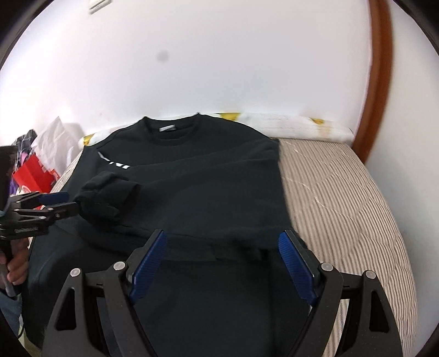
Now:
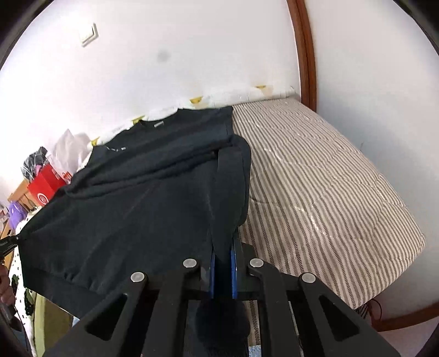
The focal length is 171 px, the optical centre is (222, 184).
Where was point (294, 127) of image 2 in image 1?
[360, 211]
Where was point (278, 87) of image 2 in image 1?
[337, 127]
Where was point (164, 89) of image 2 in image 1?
[188, 91]
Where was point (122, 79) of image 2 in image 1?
[132, 65]
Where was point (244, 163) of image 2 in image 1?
hidden
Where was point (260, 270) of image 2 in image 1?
on the gripper
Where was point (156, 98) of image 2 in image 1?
[174, 101]
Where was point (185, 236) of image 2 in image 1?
out of view
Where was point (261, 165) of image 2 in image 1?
hidden
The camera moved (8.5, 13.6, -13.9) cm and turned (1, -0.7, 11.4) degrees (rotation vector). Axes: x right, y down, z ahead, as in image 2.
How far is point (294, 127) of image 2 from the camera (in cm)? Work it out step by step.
In image 1: (360, 211)
Lens distortion: too large to triangulate
Depth by eye ~ 36.2 cm
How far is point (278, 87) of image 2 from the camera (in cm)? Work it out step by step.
In image 1: (337, 127)
Lens distortion: too large to triangulate
Depth by eye ~ 51.1 cm
